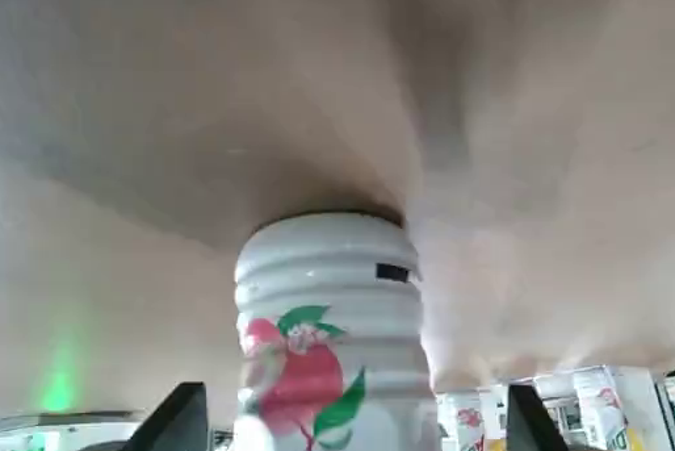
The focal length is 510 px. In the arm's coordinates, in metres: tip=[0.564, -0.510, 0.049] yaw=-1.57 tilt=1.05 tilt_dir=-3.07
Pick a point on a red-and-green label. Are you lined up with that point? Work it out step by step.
Red-and-green label: pixel (317, 364)
Where the gripper would land, going straight down: (344, 227)
Gap right in the picture: about -0.011 m
Gap up in the picture: about 0.017 m (as if seen from straight overhead; perspective puts the point's pixel below the landing spot)
Picture right, in the arm's axes = (cos(yaw), sin(yaw)) = (cos(-1.57), sin(-1.57)) = (0.001, -1.000)
Picture up, in the arm's axes = (-sin(yaw), cos(yaw)) = (1.000, 0.001)
Move = gap right * picture right + gap up * picture up = -0.011 * (0.001, -1.000) + 0.017 * (1.000, 0.001) = (0.017, 0.011) m
Goal = tip + move = (0.564, -0.510) + (0.017, 0.011) = (0.581, -0.499) m
Length of the move = sqrt(0.017^2 + 0.011^2) = 0.02025 m
Lined up (within 0.02 m)? 0.02025 >= 0.02, so no
